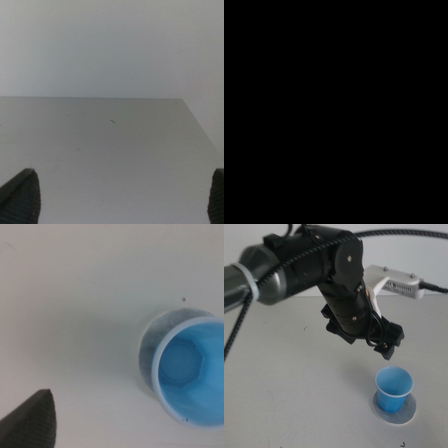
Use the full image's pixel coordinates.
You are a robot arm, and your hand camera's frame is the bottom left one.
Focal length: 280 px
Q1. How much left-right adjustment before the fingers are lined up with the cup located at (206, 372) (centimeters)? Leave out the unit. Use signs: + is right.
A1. +6.3

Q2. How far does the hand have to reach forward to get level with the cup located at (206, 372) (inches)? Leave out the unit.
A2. 5.1

